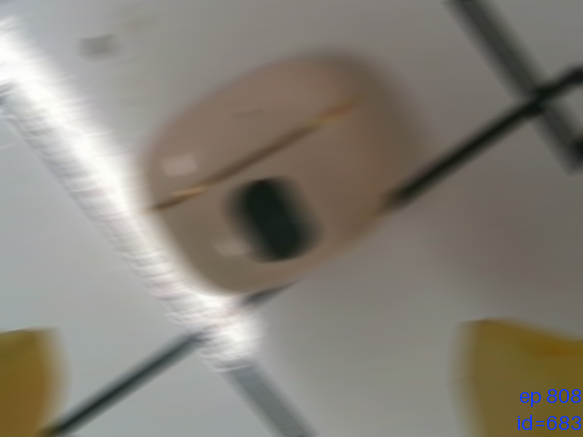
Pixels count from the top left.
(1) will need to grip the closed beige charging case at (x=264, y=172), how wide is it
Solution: 5.2 cm.
